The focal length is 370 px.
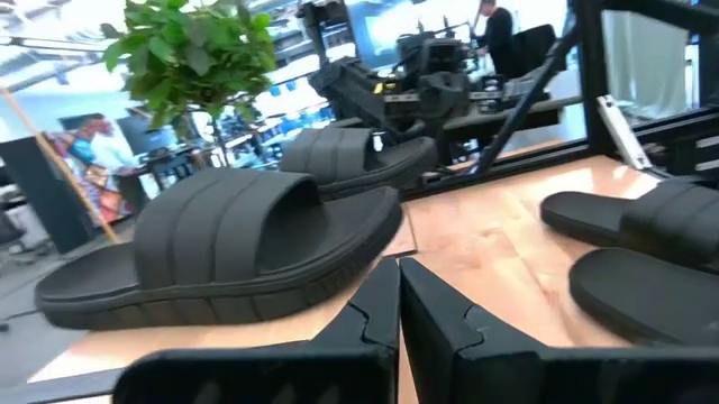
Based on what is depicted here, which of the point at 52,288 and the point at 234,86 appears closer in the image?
the point at 52,288

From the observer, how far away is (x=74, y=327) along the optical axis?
0.248 metres

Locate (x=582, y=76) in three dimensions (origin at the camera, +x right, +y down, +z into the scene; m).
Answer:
(0.382, -0.225, 0.626)

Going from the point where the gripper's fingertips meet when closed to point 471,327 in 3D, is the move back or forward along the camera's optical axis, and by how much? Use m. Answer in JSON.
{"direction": "back", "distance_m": 0.046}

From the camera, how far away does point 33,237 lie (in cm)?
443.0

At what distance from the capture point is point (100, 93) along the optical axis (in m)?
4.252

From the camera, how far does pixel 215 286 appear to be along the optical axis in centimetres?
20.3

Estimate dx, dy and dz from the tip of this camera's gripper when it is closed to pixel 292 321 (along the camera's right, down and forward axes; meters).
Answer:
(-0.048, 0.044, 0.089)

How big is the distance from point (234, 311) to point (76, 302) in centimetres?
12.3

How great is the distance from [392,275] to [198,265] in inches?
6.01

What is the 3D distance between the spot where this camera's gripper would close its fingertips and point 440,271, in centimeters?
37.4

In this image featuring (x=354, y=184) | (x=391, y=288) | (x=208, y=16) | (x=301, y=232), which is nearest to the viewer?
(x=391, y=288)

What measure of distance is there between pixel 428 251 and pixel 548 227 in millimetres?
164

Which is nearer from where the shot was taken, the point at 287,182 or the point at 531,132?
the point at 287,182

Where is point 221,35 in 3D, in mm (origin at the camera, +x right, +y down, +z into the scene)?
(-171, -209, 440)

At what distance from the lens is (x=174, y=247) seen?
0.681 ft

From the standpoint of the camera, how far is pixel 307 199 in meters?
0.277

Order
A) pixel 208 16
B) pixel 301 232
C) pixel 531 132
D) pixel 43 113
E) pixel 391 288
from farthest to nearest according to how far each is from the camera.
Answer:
pixel 43 113, pixel 531 132, pixel 208 16, pixel 301 232, pixel 391 288

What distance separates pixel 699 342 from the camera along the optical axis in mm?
240

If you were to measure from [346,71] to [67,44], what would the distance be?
16.319 feet

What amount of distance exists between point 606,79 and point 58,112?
5.406 meters

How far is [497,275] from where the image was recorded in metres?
0.421

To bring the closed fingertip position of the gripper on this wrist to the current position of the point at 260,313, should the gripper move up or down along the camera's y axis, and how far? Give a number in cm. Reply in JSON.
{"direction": "down", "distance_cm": 4.1}

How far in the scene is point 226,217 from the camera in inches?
8.25

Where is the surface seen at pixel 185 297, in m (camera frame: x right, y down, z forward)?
(-0.103, 0.053, 0.211)

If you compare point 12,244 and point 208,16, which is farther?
point 12,244

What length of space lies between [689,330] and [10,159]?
232.28 inches
